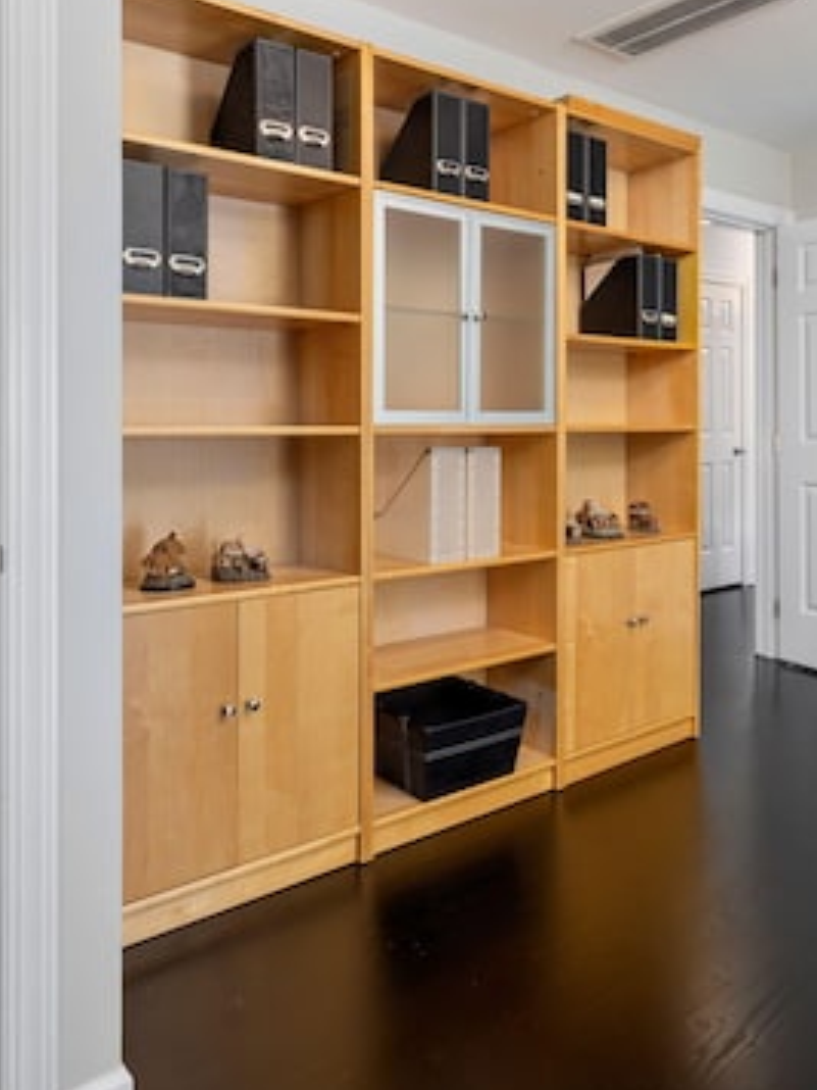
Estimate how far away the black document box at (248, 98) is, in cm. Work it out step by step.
Opposite edges: (255, 37), (255, 156)
True span ≈ 30.1 cm
Span in the image = 156 - 37 = 119 px
Focal length ≈ 860 px
Distance = focal length · true span / span in the image = 860 · 30.1 / 119 = 217.5 cm
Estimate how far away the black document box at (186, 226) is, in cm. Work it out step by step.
Opposite edges: (186, 169), (186, 298)
True span ≈ 30.5 cm
Span in the image = 298 - 169 = 129 px
Distance = focal length · true span / span in the image = 860 · 30.5 / 129 = 203.3 cm
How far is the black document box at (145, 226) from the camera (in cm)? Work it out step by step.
Opposite edges: (143, 160), (143, 294)
True span ≈ 30.9 cm
Span in the image = 294 - 160 = 134 px
Distance = focal length · true span / span in the image = 860 · 30.9 / 134 = 198.3 cm
